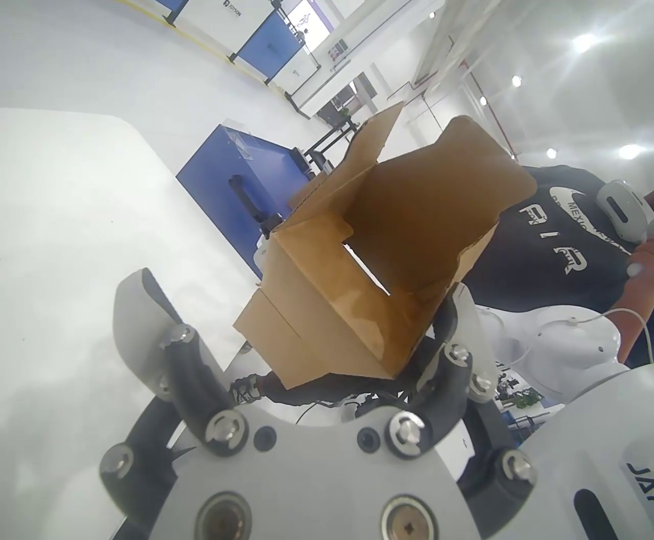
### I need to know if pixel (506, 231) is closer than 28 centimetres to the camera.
No.

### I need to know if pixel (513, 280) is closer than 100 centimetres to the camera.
Yes.

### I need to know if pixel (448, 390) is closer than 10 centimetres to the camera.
Yes.

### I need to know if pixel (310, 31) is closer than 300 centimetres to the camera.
No.

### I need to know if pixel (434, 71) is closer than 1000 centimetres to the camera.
Yes.

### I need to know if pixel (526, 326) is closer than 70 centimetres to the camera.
Yes.

